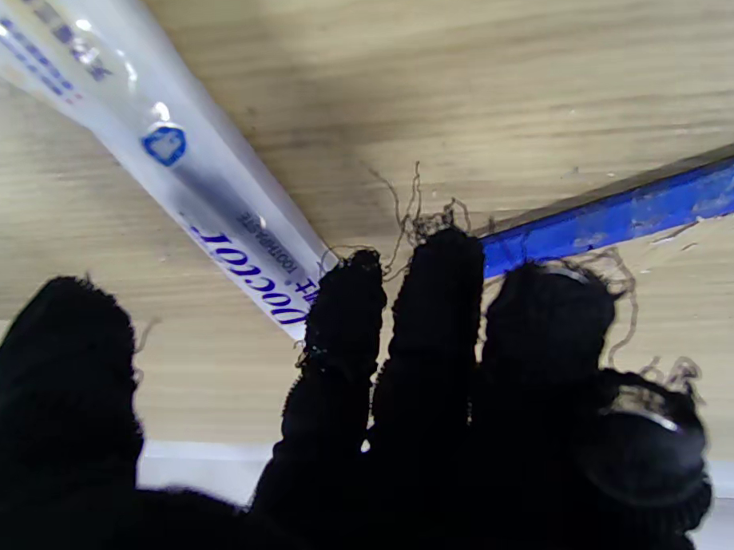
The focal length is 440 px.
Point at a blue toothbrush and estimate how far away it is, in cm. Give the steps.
Position in the image: (682, 195)
Opposite edges: (686, 171), (701, 219)
Size in the image = √((701 − 686)² + (219 − 171)²) = 50 px
Actual size ≈ 1.4 cm
Depth = focal length × actual size ÷ size in the image = 440 × 1.4 ÷ 50 = 12.3 cm
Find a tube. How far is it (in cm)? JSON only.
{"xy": [201, 183], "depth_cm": 11.1}
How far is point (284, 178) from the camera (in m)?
0.140
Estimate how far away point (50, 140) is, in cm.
13.3
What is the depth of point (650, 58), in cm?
9.9
